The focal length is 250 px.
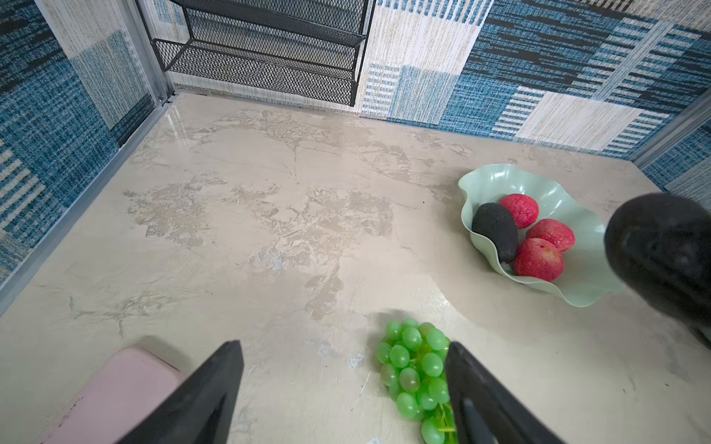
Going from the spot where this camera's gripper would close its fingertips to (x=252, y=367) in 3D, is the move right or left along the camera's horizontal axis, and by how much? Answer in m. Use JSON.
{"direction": "left", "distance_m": 0.089}

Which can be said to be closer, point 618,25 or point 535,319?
point 535,319

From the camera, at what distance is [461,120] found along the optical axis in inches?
24.01

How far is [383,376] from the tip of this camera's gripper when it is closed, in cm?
18.1

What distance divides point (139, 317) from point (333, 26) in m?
0.519

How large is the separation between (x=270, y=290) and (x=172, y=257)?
128mm

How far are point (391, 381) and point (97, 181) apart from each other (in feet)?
1.733

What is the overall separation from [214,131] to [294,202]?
0.219 m

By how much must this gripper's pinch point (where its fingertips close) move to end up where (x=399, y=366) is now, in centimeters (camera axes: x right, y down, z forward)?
(5.5, 8.5, 14.4)

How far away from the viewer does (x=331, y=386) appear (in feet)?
0.830

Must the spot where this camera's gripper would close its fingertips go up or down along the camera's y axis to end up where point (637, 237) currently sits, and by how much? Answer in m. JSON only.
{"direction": "up", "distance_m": 0.035}

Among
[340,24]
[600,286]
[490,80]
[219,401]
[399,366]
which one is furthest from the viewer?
[490,80]

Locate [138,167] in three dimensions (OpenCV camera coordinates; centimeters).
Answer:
(-31.2, -6.7, 38.3)

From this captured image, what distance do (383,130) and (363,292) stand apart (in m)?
0.361

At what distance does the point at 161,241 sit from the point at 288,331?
0.197m

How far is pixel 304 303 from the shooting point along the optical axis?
29.9 centimetres

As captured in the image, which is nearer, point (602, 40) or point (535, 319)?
point (535, 319)

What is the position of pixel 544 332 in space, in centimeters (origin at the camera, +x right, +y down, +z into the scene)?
(26.4, 14.4, 32.4)

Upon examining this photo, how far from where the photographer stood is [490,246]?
32.6cm

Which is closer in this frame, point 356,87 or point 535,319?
point 535,319

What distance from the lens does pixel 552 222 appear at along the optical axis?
0.377 meters

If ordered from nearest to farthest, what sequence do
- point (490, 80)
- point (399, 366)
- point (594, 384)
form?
1. point (399, 366)
2. point (594, 384)
3. point (490, 80)

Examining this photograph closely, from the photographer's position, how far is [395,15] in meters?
0.467

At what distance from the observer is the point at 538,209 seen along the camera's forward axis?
1.404ft

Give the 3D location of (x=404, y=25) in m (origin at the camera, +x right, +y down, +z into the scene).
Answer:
(0.121, -0.339, 0.478)

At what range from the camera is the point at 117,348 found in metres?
0.245

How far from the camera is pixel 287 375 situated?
253mm
